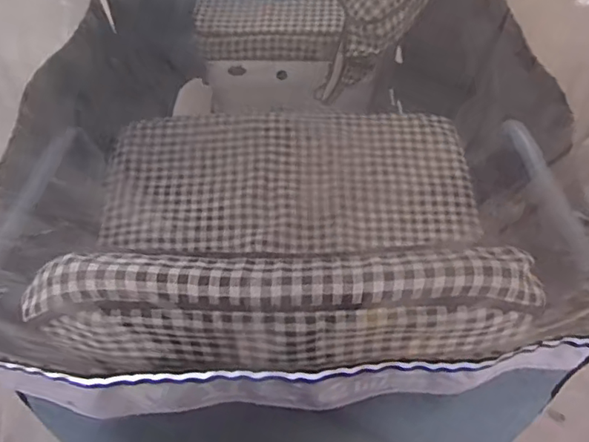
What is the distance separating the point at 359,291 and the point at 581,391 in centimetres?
147.2

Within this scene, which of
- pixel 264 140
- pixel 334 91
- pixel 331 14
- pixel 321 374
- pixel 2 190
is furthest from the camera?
pixel 331 14

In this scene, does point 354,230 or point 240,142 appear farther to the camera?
point 240,142

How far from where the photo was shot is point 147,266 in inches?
22.27

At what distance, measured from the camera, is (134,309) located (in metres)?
0.56

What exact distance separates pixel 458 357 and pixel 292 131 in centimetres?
60.0

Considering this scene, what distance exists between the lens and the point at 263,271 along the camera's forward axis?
565 millimetres

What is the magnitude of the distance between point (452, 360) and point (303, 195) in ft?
1.55

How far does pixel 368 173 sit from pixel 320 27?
1.538 ft

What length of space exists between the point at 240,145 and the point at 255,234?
8.05 inches

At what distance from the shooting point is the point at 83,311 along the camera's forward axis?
570 mm

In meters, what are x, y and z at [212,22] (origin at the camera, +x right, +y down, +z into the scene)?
(-0.199, -0.481, 1.333)

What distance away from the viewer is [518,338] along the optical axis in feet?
2.07

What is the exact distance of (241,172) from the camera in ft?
3.46

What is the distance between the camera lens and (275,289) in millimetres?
547

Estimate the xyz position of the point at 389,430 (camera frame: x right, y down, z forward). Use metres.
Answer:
(0.167, 0.367, 0.949)

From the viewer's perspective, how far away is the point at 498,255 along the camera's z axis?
1.947 ft

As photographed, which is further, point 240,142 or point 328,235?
point 240,142

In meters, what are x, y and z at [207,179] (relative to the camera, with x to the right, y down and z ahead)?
(-0.168, -0.080, 1.054)

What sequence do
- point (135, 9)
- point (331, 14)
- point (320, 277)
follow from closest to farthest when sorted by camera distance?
point (320, 277) → point (331, 14) → point (135, 9)

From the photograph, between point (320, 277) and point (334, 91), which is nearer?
point (320, 277)

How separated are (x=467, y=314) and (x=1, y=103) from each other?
0.65m

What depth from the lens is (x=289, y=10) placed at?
132.7 cm
